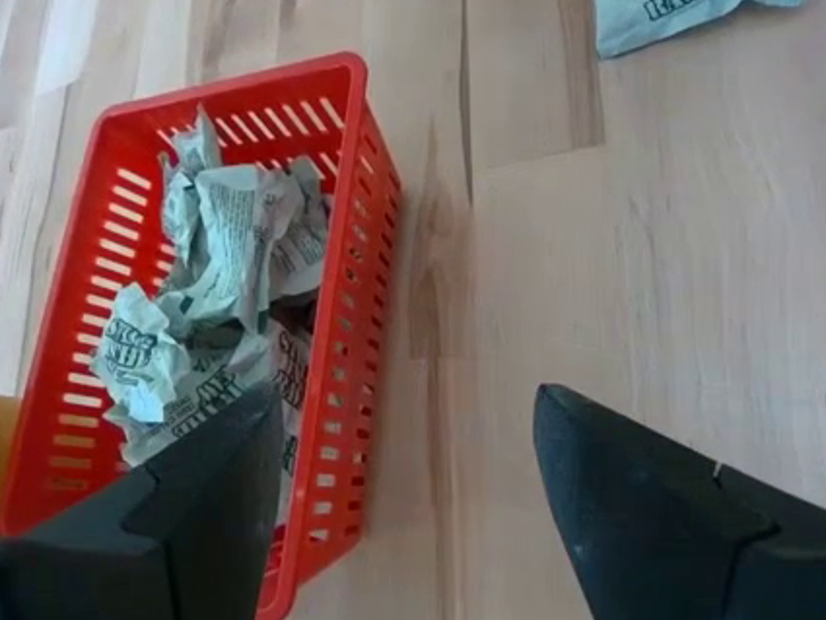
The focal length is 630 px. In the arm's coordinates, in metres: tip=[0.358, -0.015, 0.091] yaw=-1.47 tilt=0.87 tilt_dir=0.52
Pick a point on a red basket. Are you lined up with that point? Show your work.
Red basket: at (290, 111)
Where the gripper would land, going straight down: (520, 477)
Gap right in the image ≈ -0.050 m
Gap up in the image ≈ 0.112 m
Image right, in the arm's axes = (cos(yaw), sin(yaw)) = (cos(-1.47), sin(-1.47)) = (0.101, -0.995)
Image up, in the arm's axes = (-sin(yaw), cos(yaw)) = (0.995, 0.101)
Move = gap right × image right + gap up × image up = -0.050 × (0.101, -0.995) + 0.112 × (0.995, 0.101) = (0.106, 0.061) m
Target = tip + move = (0.358, -0.015) + (0.106, 0.061) = (0.464, 0.046) m
Distance to move = √(0.106² + 0.061²) = 0.122 m
Lined up (within 0.02 m)? 0.122 ≥ 0.02, so no
